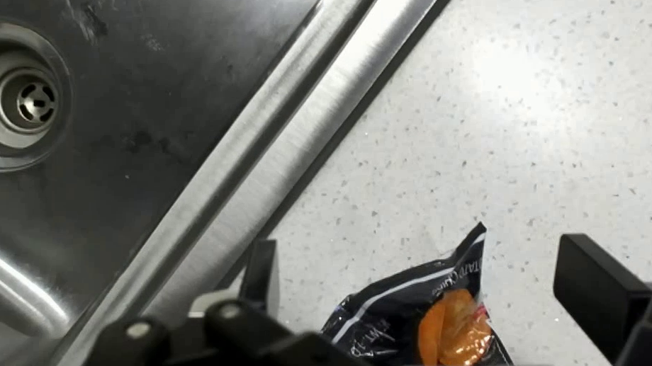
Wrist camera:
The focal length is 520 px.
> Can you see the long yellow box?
No.
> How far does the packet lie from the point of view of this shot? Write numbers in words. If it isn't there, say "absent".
Twenty-four centimetres.
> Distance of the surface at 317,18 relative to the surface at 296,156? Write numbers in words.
Seven centimetres.
